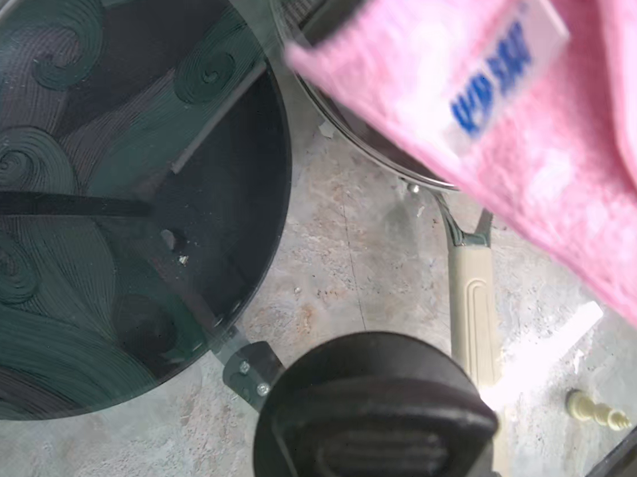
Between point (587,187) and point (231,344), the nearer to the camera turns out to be point (587,187).
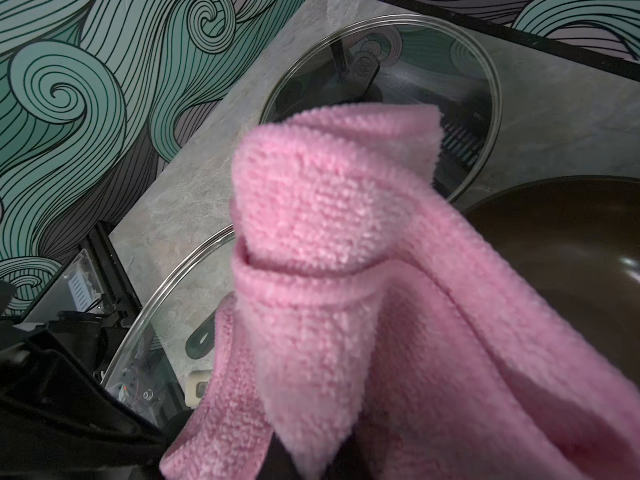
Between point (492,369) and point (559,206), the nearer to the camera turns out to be point (492,369).
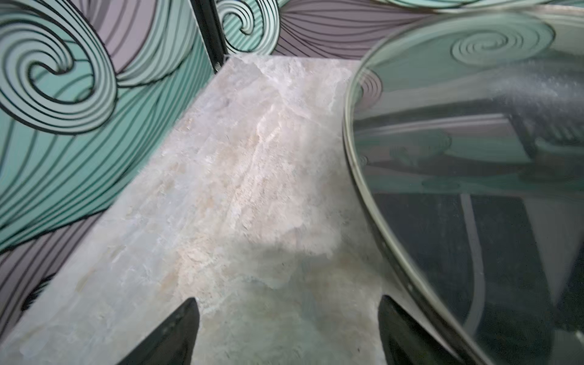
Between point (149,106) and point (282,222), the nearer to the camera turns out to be point (282,222).
